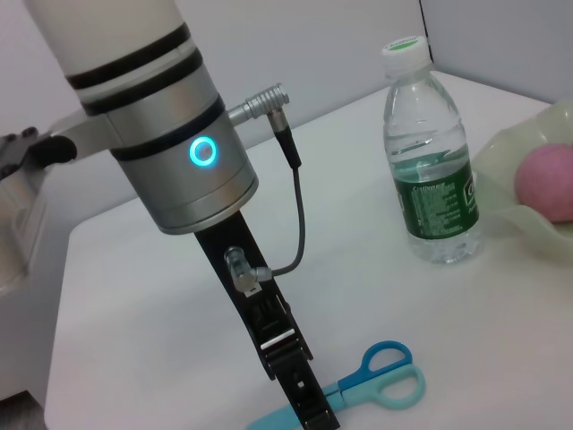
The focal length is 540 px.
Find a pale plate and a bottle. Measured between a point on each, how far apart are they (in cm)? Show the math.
Pale plate: at (498, 170), depth ≈ 46.3 cm
Bottle: at (431, 152), depth ≈ 39.6 cm
Difference in the image plane ≈ 7.3 cm
Depth difference = 46.3 - 39.6 = 6.7 cm
Straight-line distance = sqrt(difference in the image plane^2 + depth difference^2) = sqrt(7.3^2 + 6.7^2) = 9.9 cm
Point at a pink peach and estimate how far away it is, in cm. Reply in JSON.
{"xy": [546, 179], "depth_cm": 41.8}
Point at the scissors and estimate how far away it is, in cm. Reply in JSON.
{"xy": [380, 384], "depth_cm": 35.9}
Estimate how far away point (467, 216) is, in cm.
41.9
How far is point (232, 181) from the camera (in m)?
0.27
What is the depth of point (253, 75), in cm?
78.6
